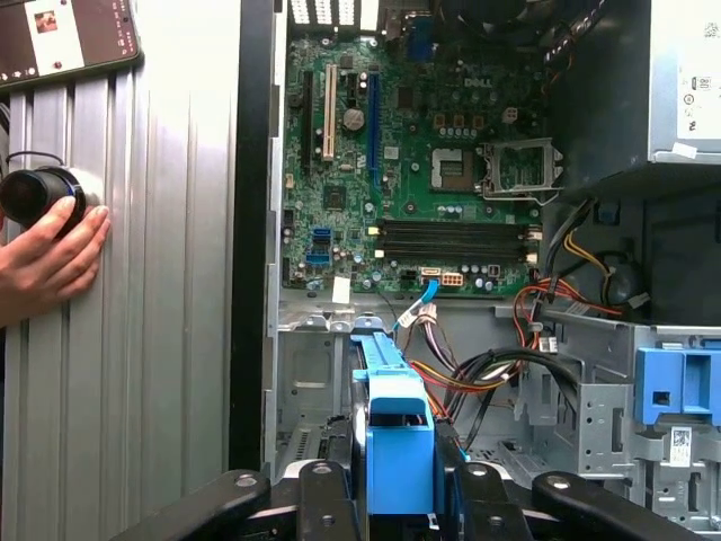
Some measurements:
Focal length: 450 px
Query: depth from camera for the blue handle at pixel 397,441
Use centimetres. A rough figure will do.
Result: 14 centimetres
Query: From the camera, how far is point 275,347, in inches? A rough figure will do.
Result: 11 inches
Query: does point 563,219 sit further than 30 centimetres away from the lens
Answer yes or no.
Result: yes
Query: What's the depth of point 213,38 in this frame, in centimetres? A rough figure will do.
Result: 43 centimetres
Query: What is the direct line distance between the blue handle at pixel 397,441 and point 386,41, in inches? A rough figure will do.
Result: 15 inches
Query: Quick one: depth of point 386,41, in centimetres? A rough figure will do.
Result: 41 centimetres
